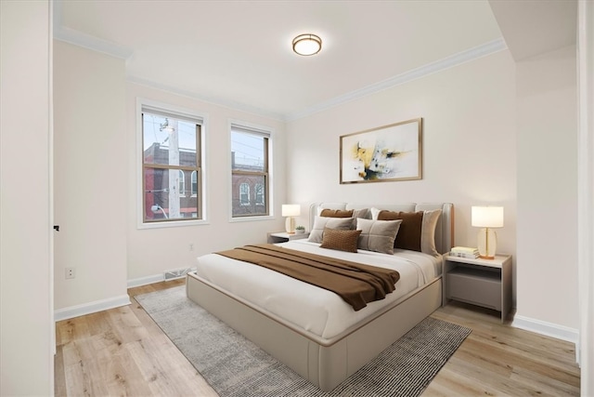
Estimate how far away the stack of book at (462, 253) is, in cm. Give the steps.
Edges: (449, 251), (479, 255)
True size ≈ 30.0 cm
Apparent size = sqrt((479 - 449)^2 + (255 - 251)^2) = 30 px
Focal length ≈ 280 px
Distance from the camera = focal length * true size / apparent size = 280 * 30.0 / 30 = 280.0 cm
